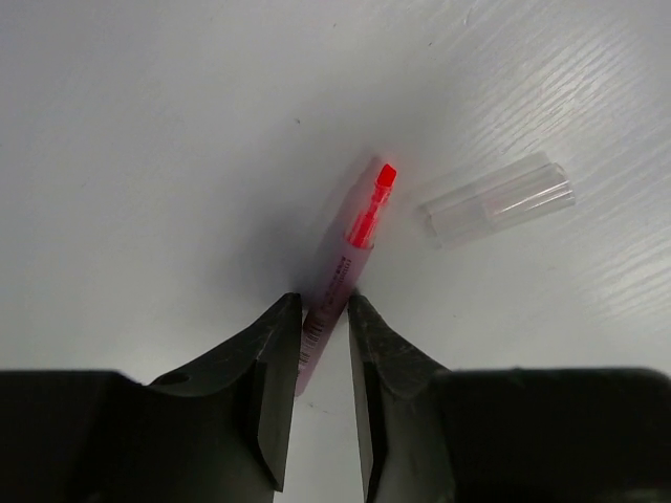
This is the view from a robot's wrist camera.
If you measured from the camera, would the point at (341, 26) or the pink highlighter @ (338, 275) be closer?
point at (341, 26)
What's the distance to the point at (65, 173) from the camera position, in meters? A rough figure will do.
0.12
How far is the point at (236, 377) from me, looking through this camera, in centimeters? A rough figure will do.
7
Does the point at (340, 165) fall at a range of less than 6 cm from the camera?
No.
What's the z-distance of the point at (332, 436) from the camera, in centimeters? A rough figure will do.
19
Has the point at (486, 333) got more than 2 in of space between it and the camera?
Yes.
